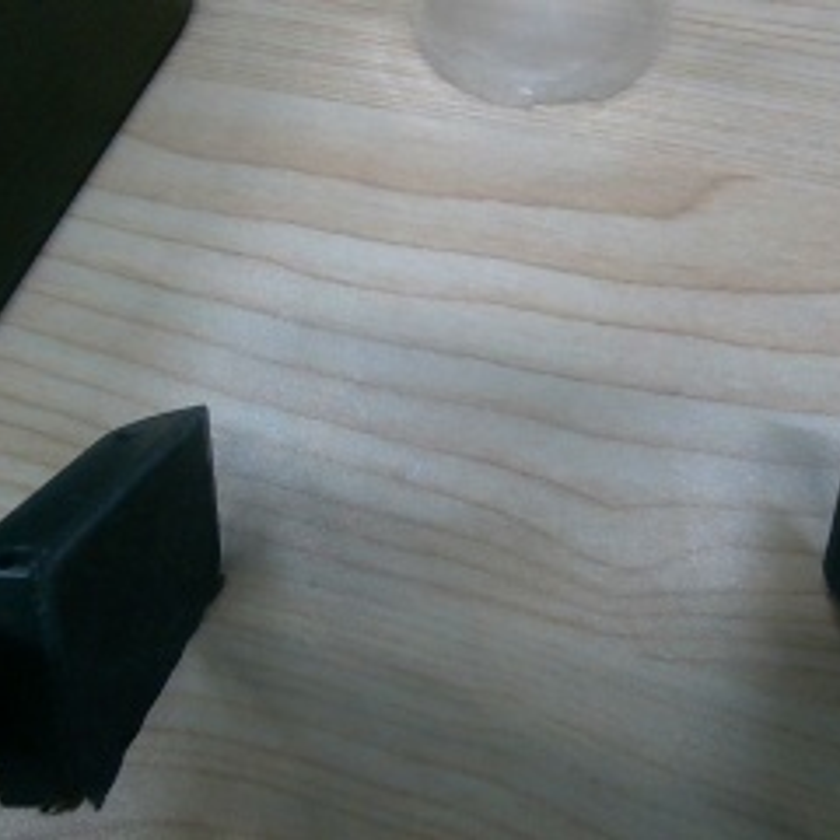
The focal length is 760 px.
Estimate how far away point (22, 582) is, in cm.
5.7
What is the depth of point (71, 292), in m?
0.122
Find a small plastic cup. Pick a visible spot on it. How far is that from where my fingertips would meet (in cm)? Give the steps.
Where the fingertips would meet: at (507, 463), depth ≈ 11.2 cm
Small plastic cup: at (526, 54), depth ≈ 14.7 cm
Forward = object depth - fingertip depth = 14.7 - 11.2 = 3.5 cm
Right of the fingertips ≈ 0.7 cm
Down from the fingertips ≈ -7.7 cm
Total distance = √(forward² + right² + down²) = √(3.5² + 0.7² + (-7.7)²) = 8.5 cm
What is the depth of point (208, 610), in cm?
9.7
